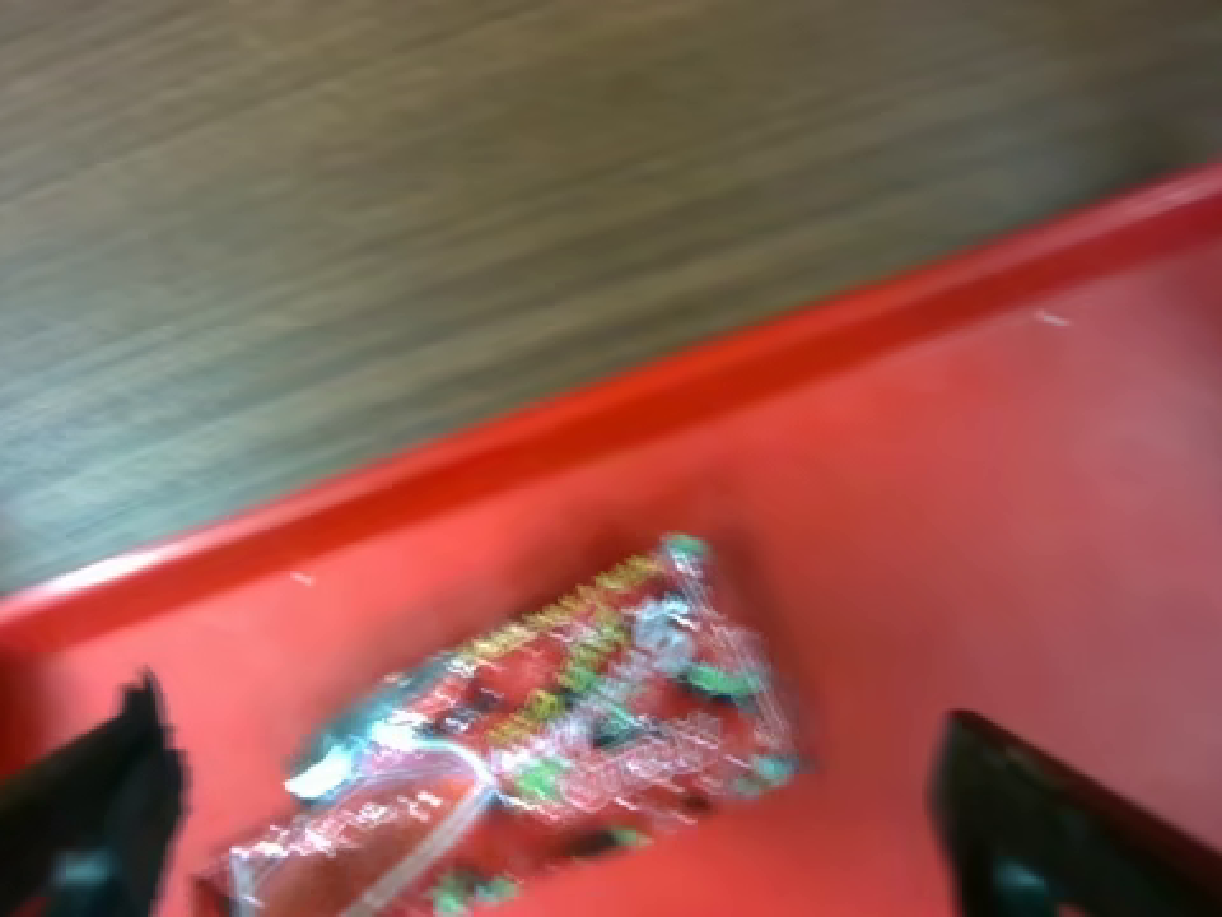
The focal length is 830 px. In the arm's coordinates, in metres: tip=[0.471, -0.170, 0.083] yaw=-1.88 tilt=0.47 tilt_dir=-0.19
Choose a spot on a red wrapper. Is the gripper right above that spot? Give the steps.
Red wrapper: pixel (563, 739)
Spot straight below the gripper: (574, 620)
Gap right in the image ≈ -0.002 m
Gap up in the image ≈ -0.026 m
Image right, in the arm's axes = (cos(yaw), sin(yaw)) = (cos(-1.88), sin(-1.88)) = (-0.304, -0.953)
Image up, in the arm's axes = (-sin(yaw), cos(yaw)) = (0.953, -0.304)
Move = gap right × image right + gap up × image up = -0.002 × (-0.304, -0.953) + (-0.026) × (0.953, -0.304) = (-0.024, 0.010) m
Goal = tip + move = (0.471, -0.170) + (-0.024, 0.010) = (0.447, -0.160) m
Length of the move = √((-0.024)² + 0.010²) = 0.026 m
Lined up (within 0.02 m)? 0.026 ≥ 0.02, so no
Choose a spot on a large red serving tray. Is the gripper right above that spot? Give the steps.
Large red serving tray: pixel (1009, 467)
Spot straight below the gripper: (574, 620)
Gap right in the image ≈ 0.095 m
Gap up in the image ≈ 0.035 m
Image right, in the arm's axes = (cos(yaw), sin(yaw)) = (cos(-1.88), sin(-1.88)) = (-0.304, -0.953)
Image up, in the arm's axes = (-sin(yaw), cos(yaw)) = (0.953, -0.304)
Move = gap right × image right + gap up × image up = 0.095 × (-0.304, -0.953) + 0.035 × (0.953, -0.304) = (0.004, -0.101) m
Goal = tip + move = (0.471, -0.170) + (0.004, -0.101) = (0.475, -0.271) m
Length of the move = √(0.004² + (-0.101)²) = 0.101 m
Lined up (within 0.02 m)? 0.101 ≥ 0.02, so no
